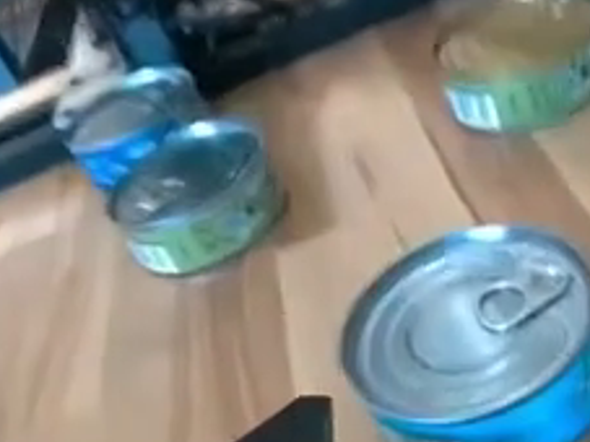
Q: When you look at this photo, can you tell me which of the two, the spot at (466, 380) or the spot at (170, 438), is positioned farther away from the camera that took it? Reply in plain English.
A: The spot at (170, 438) is farther.
Q: Between the spot at (466, 380) and the spot at (170, 438), how far is it? Reply in plain English.
A: Roughly 135 millimeters in a straight line.
Q: I want to know how far the spot at (165, 276) is from the camera. Reply in plain English.
A: 424 millimeters.
Q: Estimate the distance between the camera and the spot at (287, 14). Reply in plain English.
A: About 577 millimeters.
Q: Let me know the depth of the spot at (92, 68). Reply in plain English.
A: 641 millimeters.
Q: i need the depth for the spot at (105, 71)
Reply in plain English.
A: Looks like 619 millimeters.
Q: Estimate the distance between the camera and the spot at (448, 373). Reply in plain English.
A: Its depth is about 250 millimeters.
